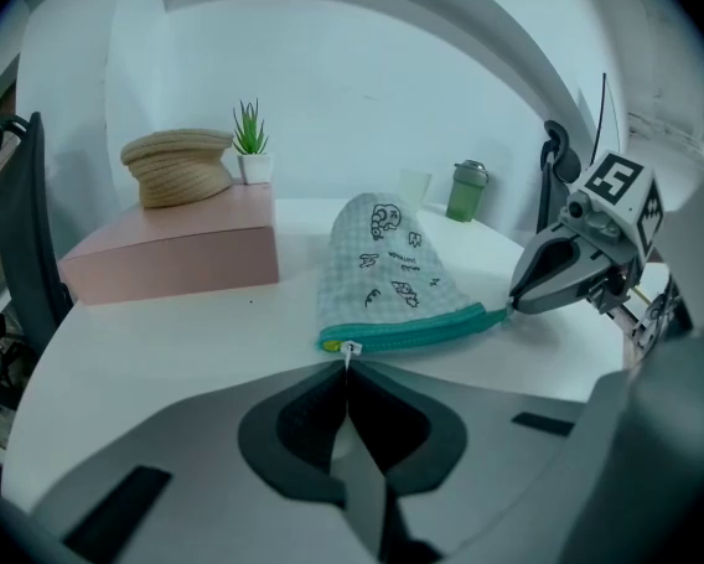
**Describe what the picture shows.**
Two grippers hold a checked pouch with a teal zipper over a white table, with a woven hat and a small potted plant on a pink box, a green tumbler and a pale cup behind.

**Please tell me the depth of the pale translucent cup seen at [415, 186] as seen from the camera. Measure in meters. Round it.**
~0.39 m

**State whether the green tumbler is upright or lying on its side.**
Upright

